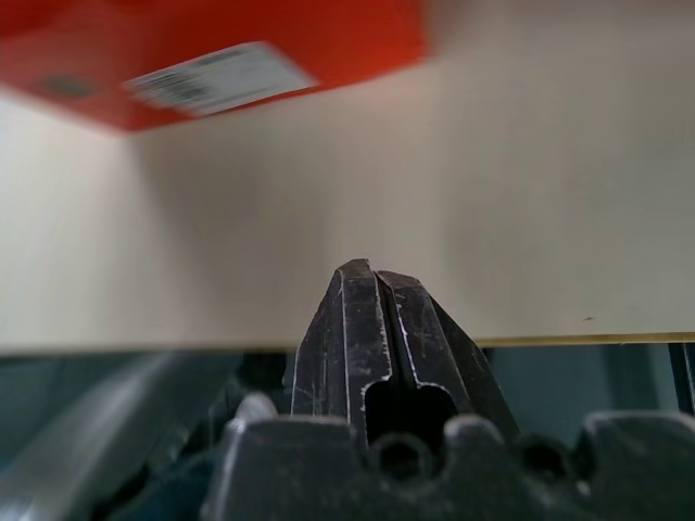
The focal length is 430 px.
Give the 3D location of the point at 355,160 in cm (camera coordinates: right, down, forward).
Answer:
(0.4, -3.5, 15.3)

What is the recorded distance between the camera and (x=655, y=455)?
0.044 meters

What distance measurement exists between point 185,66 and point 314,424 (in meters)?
0.138

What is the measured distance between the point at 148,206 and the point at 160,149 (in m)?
0.027

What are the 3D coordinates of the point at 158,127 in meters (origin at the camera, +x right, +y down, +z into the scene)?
(-0.087, -0.061, 0.196)

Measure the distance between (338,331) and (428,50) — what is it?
0.118 metres

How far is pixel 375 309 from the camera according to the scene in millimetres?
70

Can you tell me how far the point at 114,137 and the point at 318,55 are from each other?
0.403 feet

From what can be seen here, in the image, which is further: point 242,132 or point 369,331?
point 242,132

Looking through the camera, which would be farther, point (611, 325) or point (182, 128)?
point (182, 128)

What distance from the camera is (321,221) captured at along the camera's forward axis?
0.157 meters

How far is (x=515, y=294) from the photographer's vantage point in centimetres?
12.8

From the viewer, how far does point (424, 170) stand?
0.141 metres

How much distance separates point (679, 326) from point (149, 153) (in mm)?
212

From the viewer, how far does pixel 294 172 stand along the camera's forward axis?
0.547 ft

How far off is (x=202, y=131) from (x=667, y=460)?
189 mm

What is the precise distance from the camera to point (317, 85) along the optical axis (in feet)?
0.528

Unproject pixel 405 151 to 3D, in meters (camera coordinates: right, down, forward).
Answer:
(0.021, -0.036, 0.145)

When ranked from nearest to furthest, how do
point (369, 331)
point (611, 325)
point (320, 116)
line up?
point (369, 331) < point (611, 325) < point (320, 116)

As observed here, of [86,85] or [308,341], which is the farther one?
[86,85]

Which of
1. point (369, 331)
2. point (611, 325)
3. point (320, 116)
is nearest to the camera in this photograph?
point (369, 331)

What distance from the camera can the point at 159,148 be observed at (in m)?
0.196

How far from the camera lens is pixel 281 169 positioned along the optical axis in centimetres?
16.9
